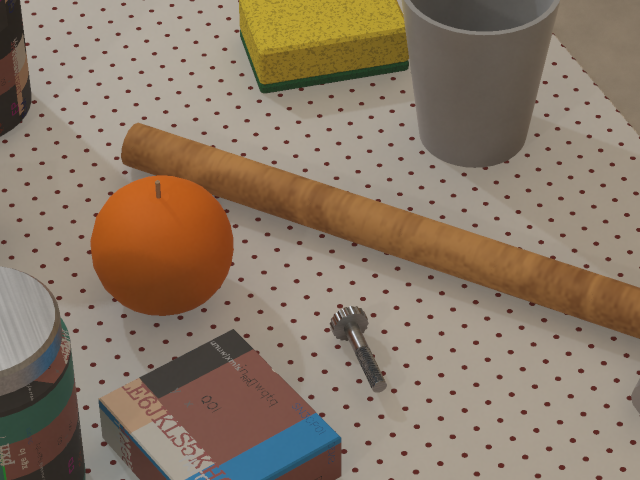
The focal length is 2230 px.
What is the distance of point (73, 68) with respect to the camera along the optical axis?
1299 mm

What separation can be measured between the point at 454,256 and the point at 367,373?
0.088 metres

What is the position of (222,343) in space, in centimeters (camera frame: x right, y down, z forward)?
(-4.8, 5.1, 109.5)

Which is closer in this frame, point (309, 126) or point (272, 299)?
point (272, 299)

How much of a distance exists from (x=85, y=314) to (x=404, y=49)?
261mm

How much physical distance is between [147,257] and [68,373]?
0.119 meters

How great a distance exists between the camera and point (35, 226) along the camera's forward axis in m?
1.201

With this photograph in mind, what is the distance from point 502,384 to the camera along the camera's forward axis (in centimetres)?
111.4

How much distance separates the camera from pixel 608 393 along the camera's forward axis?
1110mm

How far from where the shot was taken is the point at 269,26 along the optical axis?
127.6 centimetres

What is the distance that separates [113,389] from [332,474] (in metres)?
0.125

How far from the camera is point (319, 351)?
44.55 inches

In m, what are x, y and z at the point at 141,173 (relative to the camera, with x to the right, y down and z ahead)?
(-0.099, -0.037, 1.232)

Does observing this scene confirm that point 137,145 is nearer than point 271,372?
No

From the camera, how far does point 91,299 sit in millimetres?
1160

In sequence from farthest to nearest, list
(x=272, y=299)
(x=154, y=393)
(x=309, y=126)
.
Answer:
(x=309, y=126) → (x=272, y=299) → (x=154, y=393)

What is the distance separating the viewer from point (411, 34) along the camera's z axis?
1186mm

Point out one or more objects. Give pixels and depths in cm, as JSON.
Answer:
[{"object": "bolt", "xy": [353, 331], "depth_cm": 112.3}, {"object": "sponge", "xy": [321, 41], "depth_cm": 126.6}]
